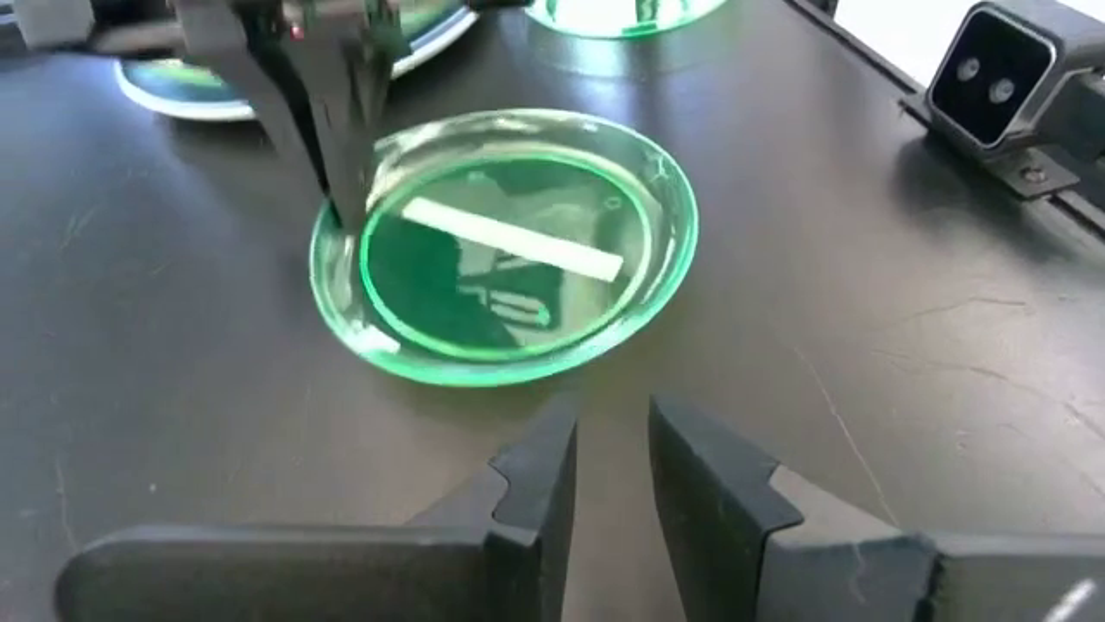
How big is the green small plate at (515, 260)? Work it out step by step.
Physical size ≈ 15.2 cm
Edge pixels: (311, 261), (695, 234)
Apparent size = √((695 − 311)² + (261 − 234)²) = 385 px
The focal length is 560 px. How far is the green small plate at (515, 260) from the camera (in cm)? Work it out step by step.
Distance = focal length × physical size / apparent size = 560 × 15.2 / 385 = 22.1 cm
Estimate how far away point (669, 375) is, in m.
0.200
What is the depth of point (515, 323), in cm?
21.1
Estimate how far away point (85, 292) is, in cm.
27.0
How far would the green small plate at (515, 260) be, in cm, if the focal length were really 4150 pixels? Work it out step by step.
Distance = focal length × physical size / apparent size = 4150 × 15.2 / 385 = 163.8 cm
